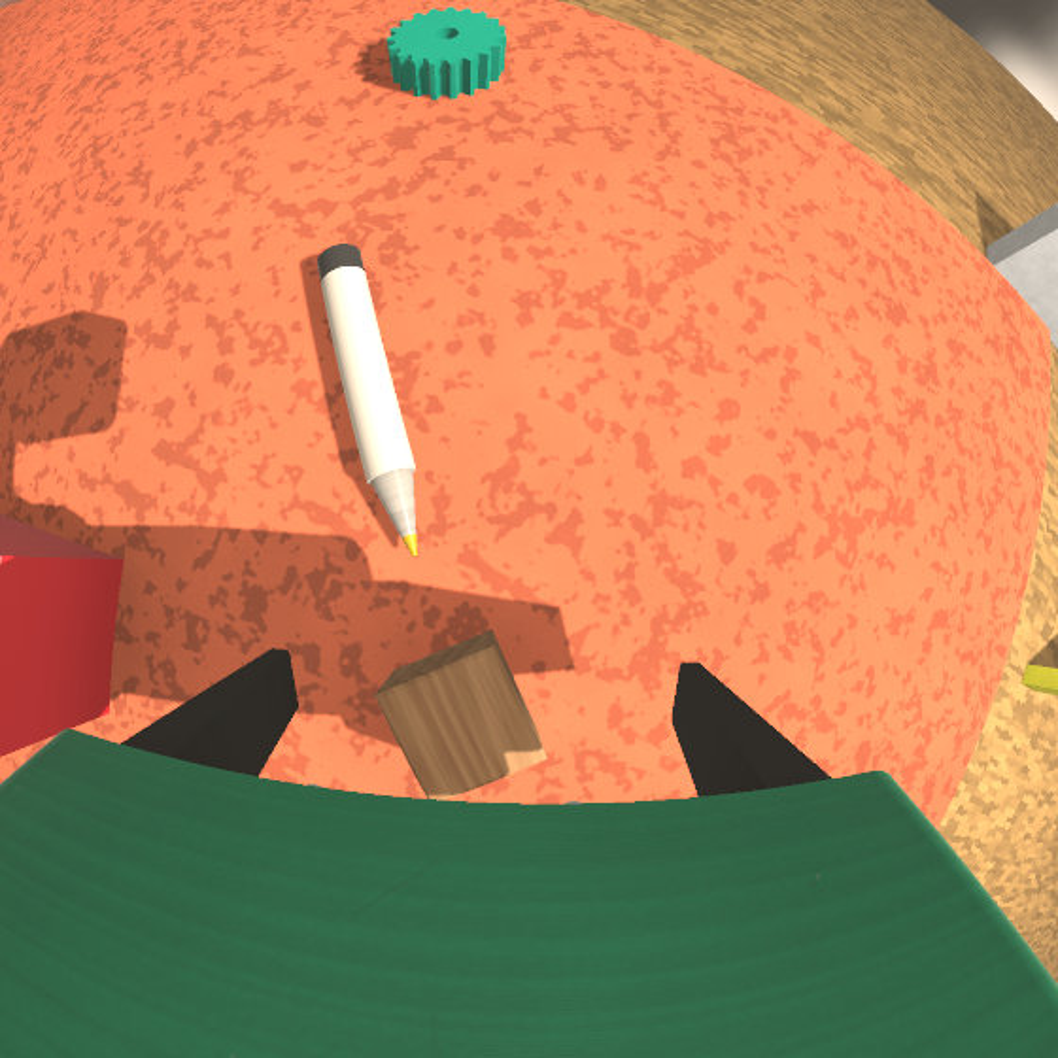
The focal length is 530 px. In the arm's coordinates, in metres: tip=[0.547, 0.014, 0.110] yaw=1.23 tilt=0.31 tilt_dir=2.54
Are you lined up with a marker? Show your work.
Marker: at (369, 386)
Going straight down, the gripper lands at: (479, 670)
Offset right in the picture ≈ -0.032 m
Offset up in the picture ≈ 0.079 m
Picture right, in the arm's axes = (cos(yaw), sin(yaw)) = (cos(1.23), sin(1.23)) = (0.334, 0.942)
Picture up, in the arm's axes = (-sin(yaw), cos(yaw)) = (-0.942, 0.334)
Move = offset right * picture right + offset up * picture up = -0.032 * (0.334, 0.942) + 0.079 * (-0.942, 0.334) = (-0.085, -0.004) m
Target = tip + move = (0.547, 0.014) + (-0.085, -0.004) = (0.462, 0.010) m
Length of the move = sqrt((-0.085)^2 + (-0.004)^2) = 0.085 m
Lined up (within 0.02 m)? 0.085 >= 0.02, so no
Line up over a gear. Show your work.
Gear: at (446, 59)
Going straight down, the gripper lands at: (479, 670)
Offset right in the picture ≈ -0.022 m
Offset up in the picture ≈ 0.216 m
Picture right, in the arm's axes = (cos(yaw), sin(yaw)) = (cos(1.23), sin(1.23)) = (0.334, 0.942)
Picture up, in the arm's axes = (-sin(yaw), cos(yaw)) = (-0.942, 0.334)
Move = offset right * picture right + offset up * picture up = -0.022 * (0.334, 0.942) + 0.216 * (-0.942, 0.334) = (-0.211, 0.051) m
Target = tip + move = (0.547, 0.014) + (-0.211, 0.051) = (0.336, 0.065) m
Length of the move = sqrt((-0.211)^2 + 0.051^2) = 0.217 m
Lined up before the move (within 0.02 m)? 0.217 >= 0.02, so no
